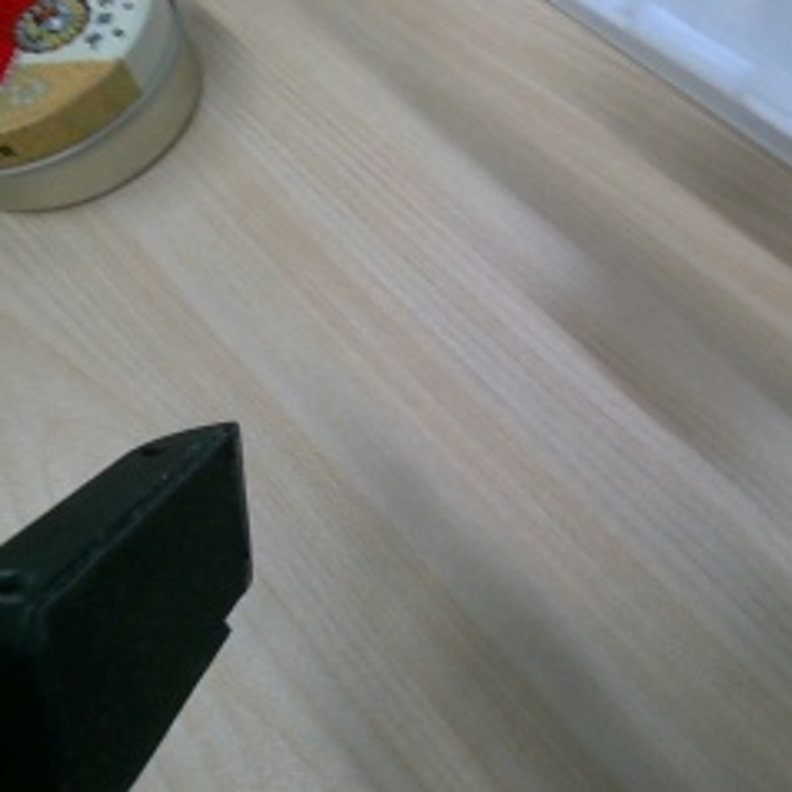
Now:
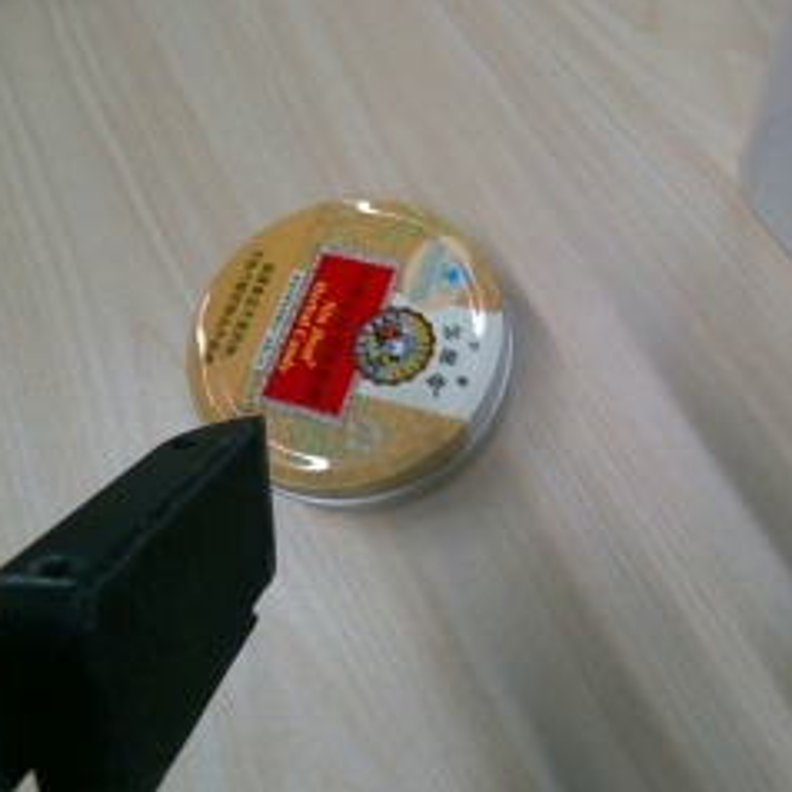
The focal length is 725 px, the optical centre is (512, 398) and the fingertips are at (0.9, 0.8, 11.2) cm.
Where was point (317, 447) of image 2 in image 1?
out of view
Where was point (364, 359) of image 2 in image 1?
[23, 38]
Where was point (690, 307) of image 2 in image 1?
out of view
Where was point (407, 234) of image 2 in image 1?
out of view
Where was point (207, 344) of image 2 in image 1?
out of view
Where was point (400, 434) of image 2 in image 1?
[62, 82]
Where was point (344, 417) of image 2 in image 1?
[6, 83]
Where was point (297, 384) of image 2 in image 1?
out of view
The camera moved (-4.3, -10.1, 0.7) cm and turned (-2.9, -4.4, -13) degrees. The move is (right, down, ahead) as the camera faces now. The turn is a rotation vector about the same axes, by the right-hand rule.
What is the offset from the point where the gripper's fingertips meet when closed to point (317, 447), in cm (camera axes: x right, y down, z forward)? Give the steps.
In image 1: out of view, so can't triangulate
Depth ~ 14.7 cm
Right of the camera = (x - centre x) * depth / focal length = (317 - 512) * 14.7 / 725 = -4.0 cm
Down from the camera = (y - centre y) * depth / focal length = (447 - 398) * 14.7 / 725 = 1.0 cm
Offset = (right, down, depth) - fingertips = (-4.0, 1.0, 14.7) - (0.9, 0.8, 11.2) = (-4.9, 0.2, 3.5) cm
Between the fingers? no
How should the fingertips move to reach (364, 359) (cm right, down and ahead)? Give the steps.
In image 1: (23, 38)
Lens distortion: small
With the camera's turn undone = (23, 38) rotated by (2.9, 4.4, 13) degrees = (181, -86)
Shift in y = -86 - 359 = -445 px
Pixels from centre = -86 - 398 = -484 px
Depth = (focal length * move down - pixels from centre * move ahead) / shift = (725 * (-10.1) - (-484) * 0.7) / (-445) = (-7322.5 - (-338.8)) / (-445) = -6983.7 / (-445) = 15.7 cm
Right of the camera = (x - centre x) * depth / focal length = (364 - 512) * 15.7 / 725 = -3.2 cm
Down from the camera = (y - centre y) * depth / focal length = (359 - 398) * 15.7 / 725 = -0.8 cm
Offset = (right, down, depth) - fingertips = (-3.2, -0.8, 15.7) - (0.9, 0.8, 11.2) = (-4.1, -1.6, 4.5) cm
Between the fingers? no
